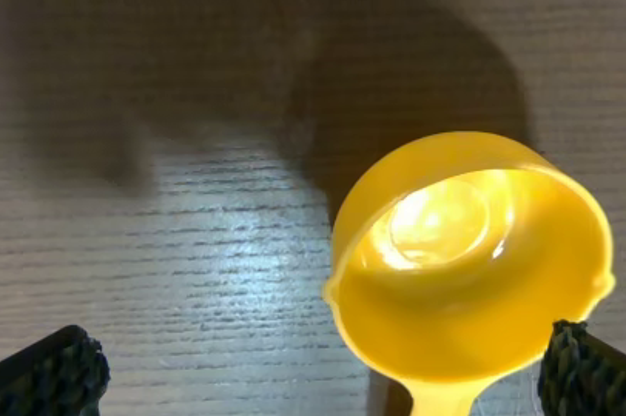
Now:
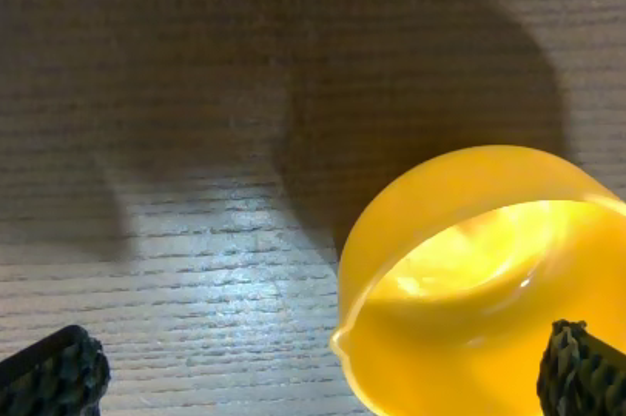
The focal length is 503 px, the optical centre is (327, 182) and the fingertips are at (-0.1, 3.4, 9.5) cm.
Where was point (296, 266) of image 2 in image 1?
[296, 241]
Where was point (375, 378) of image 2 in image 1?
[364, 334]
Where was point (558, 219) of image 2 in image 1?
[520, 197]
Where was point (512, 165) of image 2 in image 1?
[474, 146]
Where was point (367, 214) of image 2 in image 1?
[356, 188]
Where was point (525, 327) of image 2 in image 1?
[496, 292]
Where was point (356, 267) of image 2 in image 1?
[345, 228]
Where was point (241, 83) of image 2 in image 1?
[250, 81]
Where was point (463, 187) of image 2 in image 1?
[434, 159]
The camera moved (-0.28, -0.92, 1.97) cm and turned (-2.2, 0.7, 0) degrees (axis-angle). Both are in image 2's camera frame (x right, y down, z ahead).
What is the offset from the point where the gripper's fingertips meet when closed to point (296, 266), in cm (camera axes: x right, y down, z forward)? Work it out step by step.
In image 1: (296, 241)
Lens distortion: small
With the camera's turn undone = (296, 241) rotated by (2.2, -0.7, 0) degrees = (290, 222)
Disparity in y = 222 - 266 = -44 px
Pixels from centre = 222 - 182 = 40 px
Depth = (focal length * move down - pixels from centre * move ahead) / disparity = (503 * (-0.92) - 40 * 1.97) / (-44) = (-462.76 - 78.8) / (-44) = -541.56 / (-44) = 12.3 cm
Right of the camera = (x - centre x) * depth / focal length = (296 - 327) * 12.3 / 503 = -0.8 cm
Down from the camera = (y - centre y) * depth / focal length = (266 - 182) * 12.3 / 503 = 2.1 cm
Offset = (right, down, depth) - fingertips = (-0.8, 2.1, 12.3) - (-0.1, 3.4, 9.5) = (-0.7, -1.3, 2.8) cm
Between the fingers? no
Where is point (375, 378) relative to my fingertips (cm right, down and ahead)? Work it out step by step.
In image 1: (364, 334)
Lens distortion: small
With the camera's turn undone = (364, 334) rotated by (2.2, -0.7, 0) degrees = (357, 313)
Disparity in y = 313 - 378 = -65 px
Pixels from centre = 313 - 182 = 131 px
Depth = (focal length * move down - pixels from centre * move ahead) / disparity = (503 * (-0.92) - 131 * 1.97) / (-65) = (-462.76 - 258.07) / (-65) = -720.83 / (-65) = 11.1 cm
Right of the camera = (x - centre x) * depth / focal length = (375 - 327) * 11.1 / 503 = 1.1 cm
Down from the camera = (y - centre y) * depth / focal length = (378 - 182) * 11.1 / 503 = 4.3 cm
Offset = (right, down, depth) - fingertips = (1.1, 4.3, 11.1) - (-0.1, 3.4, 9.5) = (1.2, 0.9, 1.6) cm
Between the fingers? maybe
